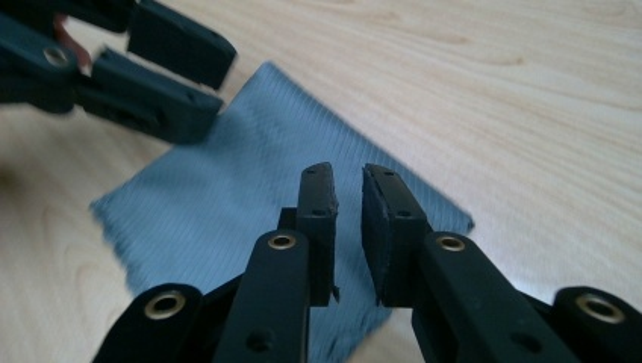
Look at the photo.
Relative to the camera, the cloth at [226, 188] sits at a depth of 15.6 centimeters.
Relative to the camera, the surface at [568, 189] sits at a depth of 13.5 centimeters.
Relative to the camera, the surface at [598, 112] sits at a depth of 15.3 centimeters.
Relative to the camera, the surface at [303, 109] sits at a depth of 16.9 centimeters.
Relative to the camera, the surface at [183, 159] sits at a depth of 16.6 centimeters.
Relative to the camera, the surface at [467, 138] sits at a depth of 15.5 centimeters.
